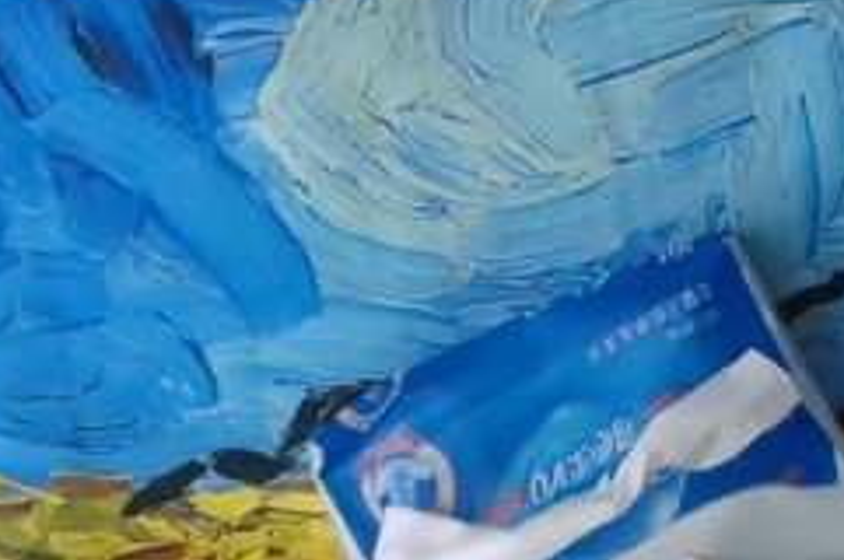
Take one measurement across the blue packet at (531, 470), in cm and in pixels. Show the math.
Physical size: about 13.7 cm
Edge pixels: (351, 556), (788, 348)
Size in the image = sqrt((788 - 351)^2 + (556 - 348)^2) = 484 px
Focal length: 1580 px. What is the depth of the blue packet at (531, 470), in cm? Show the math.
Depth = focal length * physical size / size in the image = 1580 * 13.7 / 484 = 44.7 cm
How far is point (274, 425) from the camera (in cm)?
48.8
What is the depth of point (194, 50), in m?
0.473
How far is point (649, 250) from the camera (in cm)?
47.8
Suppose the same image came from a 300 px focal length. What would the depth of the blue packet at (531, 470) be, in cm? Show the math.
Depth = focal length * physical size / size in the image = 300 * 13.7 / 484 = 8.5 cm
